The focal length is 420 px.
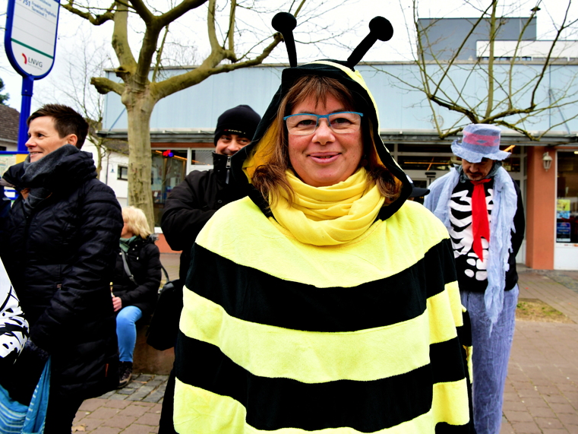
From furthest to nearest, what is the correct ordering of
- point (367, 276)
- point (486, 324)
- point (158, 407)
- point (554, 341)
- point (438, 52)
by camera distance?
point (438, 52) → point (554, 341) → point (158, 407) → point (486, 324) → point (367, 276)

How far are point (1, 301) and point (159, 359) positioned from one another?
2955mm

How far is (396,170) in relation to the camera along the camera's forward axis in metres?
1.48

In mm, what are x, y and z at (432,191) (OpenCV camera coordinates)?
(1085, -195, 3163)

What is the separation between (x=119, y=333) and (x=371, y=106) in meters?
3.41

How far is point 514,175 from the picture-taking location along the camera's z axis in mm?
11893

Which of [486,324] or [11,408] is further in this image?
[486,324]

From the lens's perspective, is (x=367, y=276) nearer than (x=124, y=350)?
Yes

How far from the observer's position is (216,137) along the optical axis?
8.00 ft

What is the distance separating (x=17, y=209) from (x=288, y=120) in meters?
1.78

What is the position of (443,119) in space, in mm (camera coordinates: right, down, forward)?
(3779, -2382, 10252)

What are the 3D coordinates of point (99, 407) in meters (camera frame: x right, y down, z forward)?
(-1.64, 1.65, 3.66)

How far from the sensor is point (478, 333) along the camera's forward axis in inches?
106

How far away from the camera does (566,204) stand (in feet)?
37.0

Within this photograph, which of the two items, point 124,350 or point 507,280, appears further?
point 124,350

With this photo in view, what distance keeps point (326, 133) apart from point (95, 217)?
1.54 meters

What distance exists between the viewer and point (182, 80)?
22.4ft

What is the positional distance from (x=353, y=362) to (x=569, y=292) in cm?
918

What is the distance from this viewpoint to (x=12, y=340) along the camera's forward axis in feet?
5.32

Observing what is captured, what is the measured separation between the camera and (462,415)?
1.39 m

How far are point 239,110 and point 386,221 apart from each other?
1.28 m

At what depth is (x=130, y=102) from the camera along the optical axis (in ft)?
21.2

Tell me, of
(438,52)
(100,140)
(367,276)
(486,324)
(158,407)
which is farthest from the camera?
(100,140)
